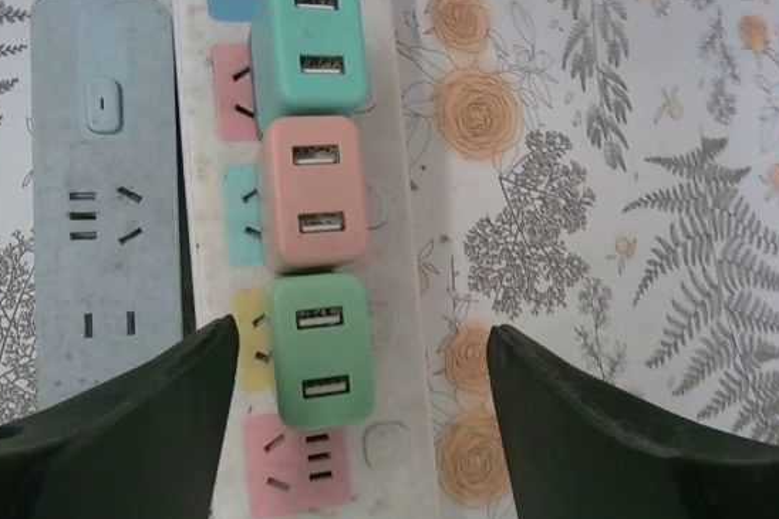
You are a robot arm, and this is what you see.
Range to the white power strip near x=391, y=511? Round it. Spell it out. eight inches
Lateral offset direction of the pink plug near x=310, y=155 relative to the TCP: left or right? left
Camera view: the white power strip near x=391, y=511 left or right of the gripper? right
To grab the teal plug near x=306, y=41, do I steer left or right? left
